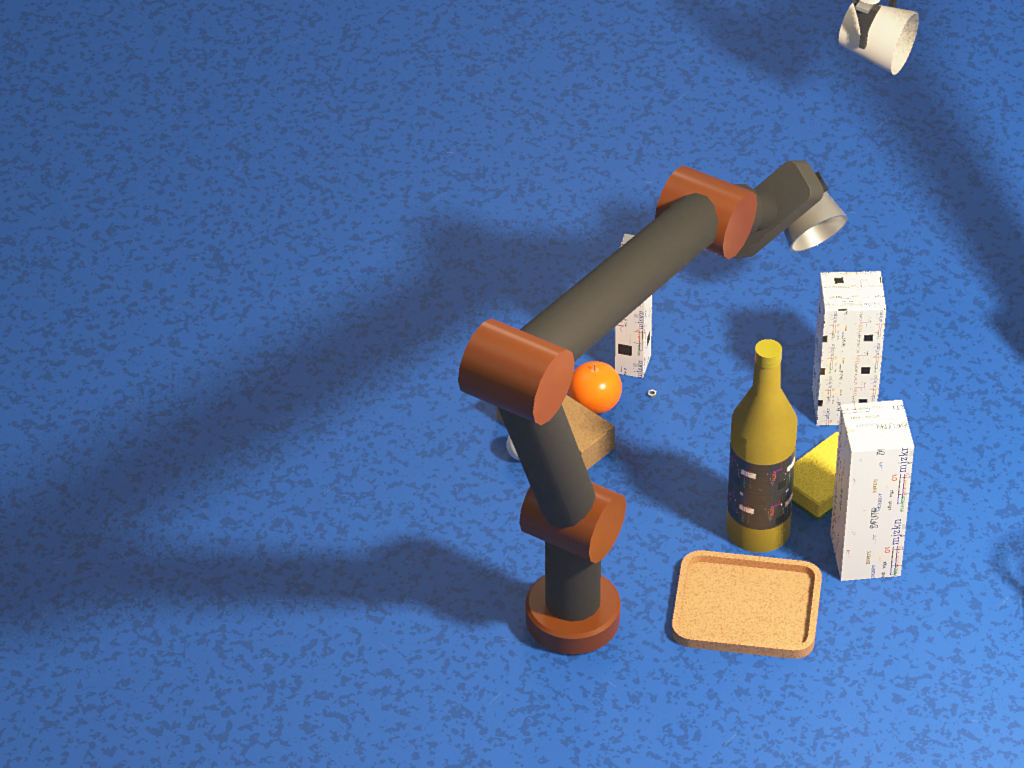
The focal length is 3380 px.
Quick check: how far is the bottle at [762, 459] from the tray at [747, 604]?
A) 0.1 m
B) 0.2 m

B)

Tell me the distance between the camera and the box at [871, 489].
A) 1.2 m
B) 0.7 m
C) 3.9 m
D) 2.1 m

C)

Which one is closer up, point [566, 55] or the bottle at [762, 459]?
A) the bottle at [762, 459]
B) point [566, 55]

A)

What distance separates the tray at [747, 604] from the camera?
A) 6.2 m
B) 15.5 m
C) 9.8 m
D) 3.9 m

D)

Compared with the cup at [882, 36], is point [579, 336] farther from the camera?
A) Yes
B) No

B)

